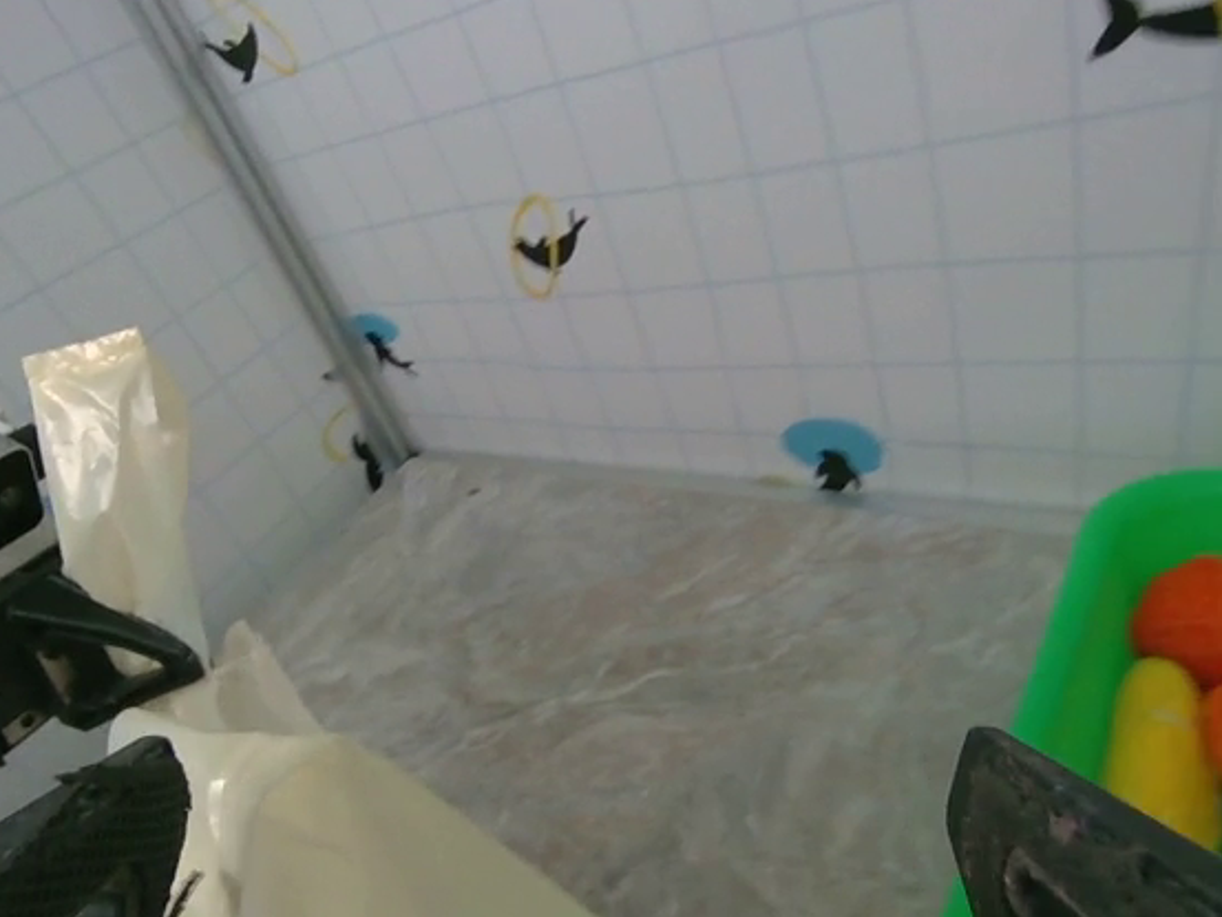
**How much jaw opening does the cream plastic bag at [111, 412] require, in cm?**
4.5 centimeters.

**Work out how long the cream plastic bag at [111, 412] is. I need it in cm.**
10.6 centimeters.

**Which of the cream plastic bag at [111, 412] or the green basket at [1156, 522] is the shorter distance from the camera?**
The cream plastic bag.

